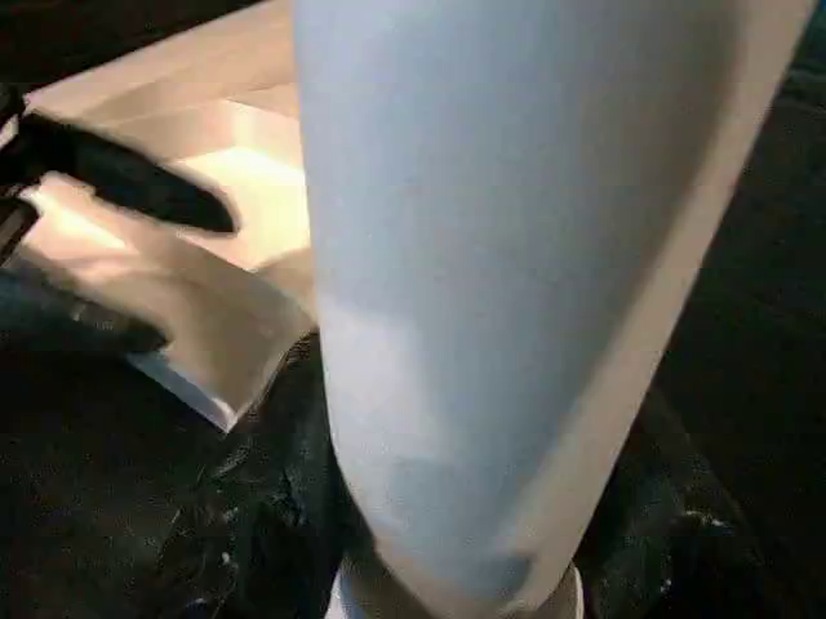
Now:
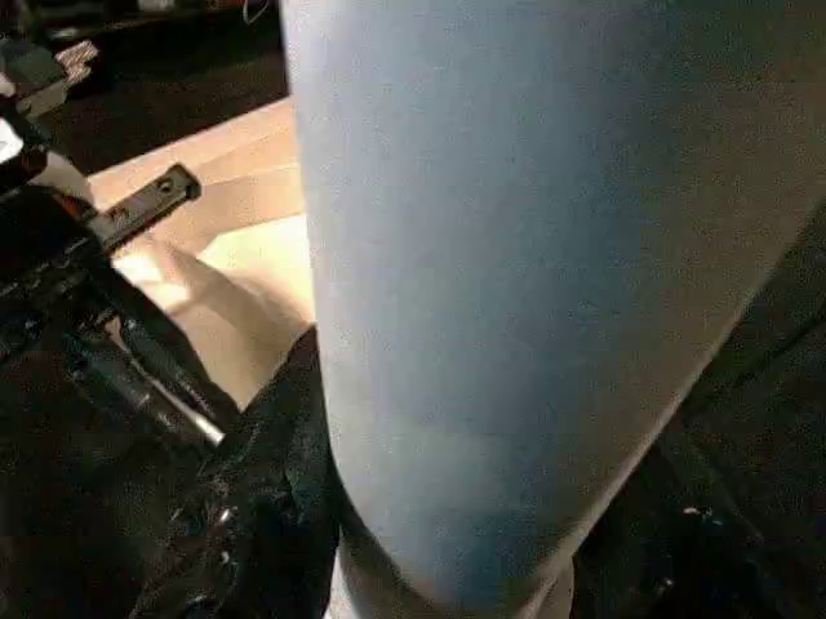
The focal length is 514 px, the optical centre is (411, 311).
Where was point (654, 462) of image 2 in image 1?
on the gripper
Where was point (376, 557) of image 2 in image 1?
on the gripper
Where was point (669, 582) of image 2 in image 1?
on the gripper
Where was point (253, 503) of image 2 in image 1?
on the gripper
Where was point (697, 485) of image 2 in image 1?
on the gripper
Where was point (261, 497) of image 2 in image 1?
on the gripper
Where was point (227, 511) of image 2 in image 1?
on the gripper
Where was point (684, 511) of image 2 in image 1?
on the gripper
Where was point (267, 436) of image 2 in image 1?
on the gripper
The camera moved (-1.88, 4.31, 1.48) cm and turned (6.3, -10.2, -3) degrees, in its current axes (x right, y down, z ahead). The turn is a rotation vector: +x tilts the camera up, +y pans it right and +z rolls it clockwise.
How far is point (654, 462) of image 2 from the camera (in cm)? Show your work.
In image 1: it moves with the camera, so can't triangulate
Depth by eye ≈ 7.3 cm
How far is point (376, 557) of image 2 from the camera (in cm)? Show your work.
In image 1: it moves with the camera, so can't triangulate
Depth by eye ≈ 8.2 cm
